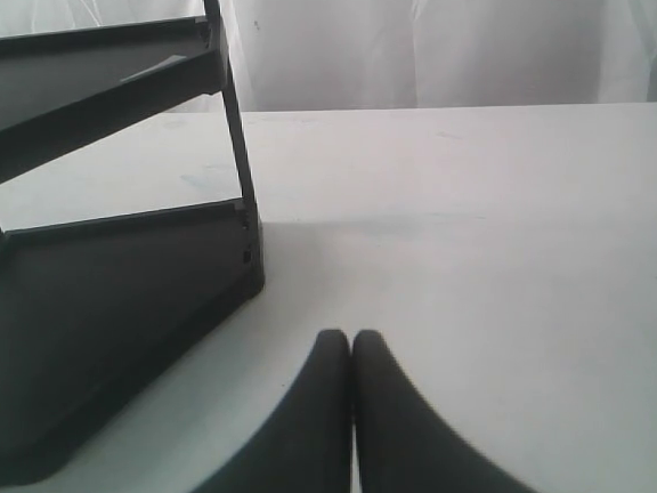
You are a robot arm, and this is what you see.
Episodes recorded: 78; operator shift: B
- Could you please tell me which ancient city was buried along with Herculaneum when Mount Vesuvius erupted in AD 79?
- The city of Pompeii was buried in that eruption.
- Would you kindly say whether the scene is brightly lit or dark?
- Fairly brightly lit
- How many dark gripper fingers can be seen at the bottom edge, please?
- Two fingers
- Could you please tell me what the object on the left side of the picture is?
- It is a black rack or stand with two shelf-like tiers.
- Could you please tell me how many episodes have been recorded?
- 78 episodes have been recorded.
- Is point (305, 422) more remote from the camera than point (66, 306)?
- No
